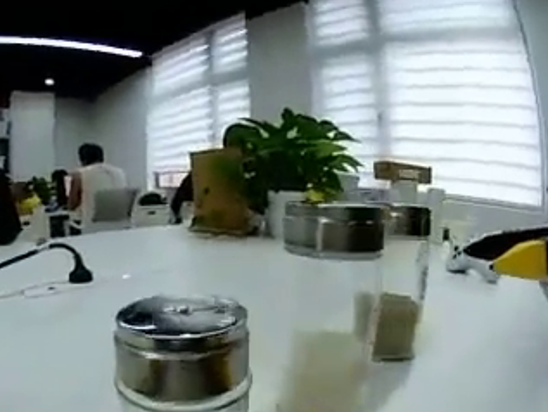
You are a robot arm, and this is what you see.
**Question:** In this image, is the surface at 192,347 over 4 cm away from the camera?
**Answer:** Yes

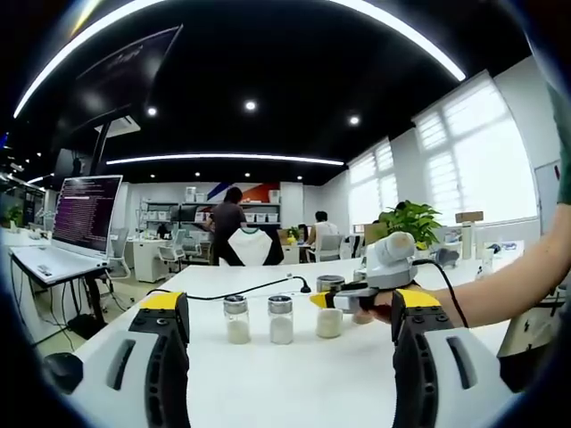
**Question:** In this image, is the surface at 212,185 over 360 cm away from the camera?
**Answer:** Yes

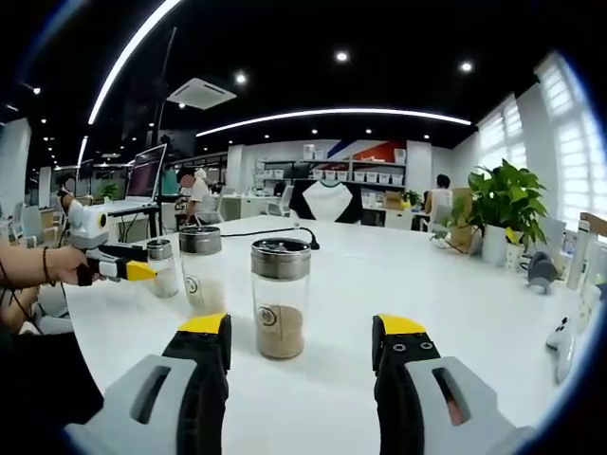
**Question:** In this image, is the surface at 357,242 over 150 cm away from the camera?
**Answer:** No

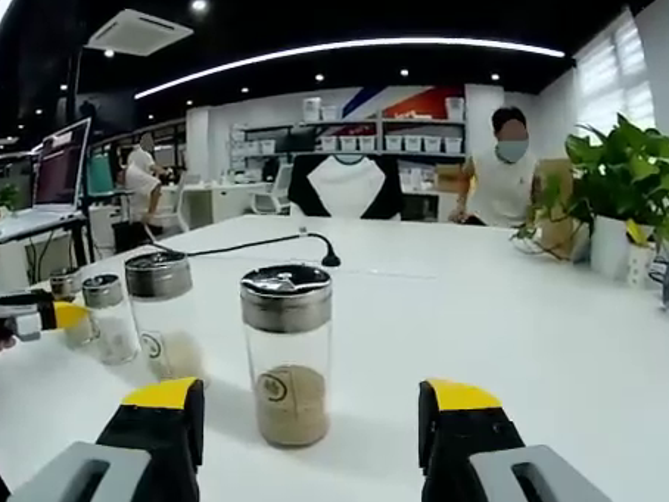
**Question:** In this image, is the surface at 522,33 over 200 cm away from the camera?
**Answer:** Yes

